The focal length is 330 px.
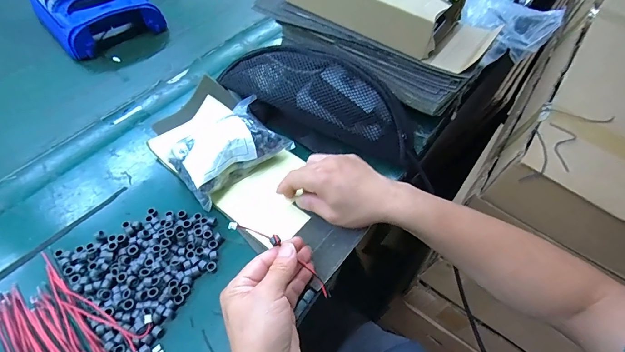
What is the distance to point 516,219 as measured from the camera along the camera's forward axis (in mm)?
511

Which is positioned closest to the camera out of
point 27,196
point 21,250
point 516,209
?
point 21,250

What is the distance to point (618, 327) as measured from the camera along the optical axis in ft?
0.876

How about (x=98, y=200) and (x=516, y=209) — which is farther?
(x=516, y=209)

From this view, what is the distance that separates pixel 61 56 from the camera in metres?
0.556

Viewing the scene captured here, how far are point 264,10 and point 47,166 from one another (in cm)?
37.0

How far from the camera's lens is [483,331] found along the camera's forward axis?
62.3 centimetres

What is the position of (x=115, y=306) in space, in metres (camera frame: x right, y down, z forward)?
(-0.190, 0.125, 0.321)

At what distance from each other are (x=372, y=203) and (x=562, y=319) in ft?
0.697

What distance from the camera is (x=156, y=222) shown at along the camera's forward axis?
0.381 meters

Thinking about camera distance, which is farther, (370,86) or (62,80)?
(62,80)

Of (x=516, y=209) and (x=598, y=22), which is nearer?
(x=516, y=209)

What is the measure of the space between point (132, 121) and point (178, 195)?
0.514ft

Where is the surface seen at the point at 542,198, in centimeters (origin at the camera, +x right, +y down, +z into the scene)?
(31.2, 3.1, 45.4)

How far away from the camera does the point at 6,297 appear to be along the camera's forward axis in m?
0.330

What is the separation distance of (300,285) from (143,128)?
0.320m

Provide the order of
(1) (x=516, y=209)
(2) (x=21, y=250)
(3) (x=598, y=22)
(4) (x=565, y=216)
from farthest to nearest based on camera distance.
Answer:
(3) (x=598, y=22)
(1) (x=516, y=209)
(4) (x=565, y=216)
(2) (x=21, y=250)

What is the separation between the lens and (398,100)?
485mm

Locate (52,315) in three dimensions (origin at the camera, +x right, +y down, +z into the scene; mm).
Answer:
(-251, 135, 323)

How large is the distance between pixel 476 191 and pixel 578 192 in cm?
15.0

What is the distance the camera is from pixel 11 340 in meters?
0.309

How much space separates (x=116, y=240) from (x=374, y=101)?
0.337 m

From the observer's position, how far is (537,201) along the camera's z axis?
46.4 cm
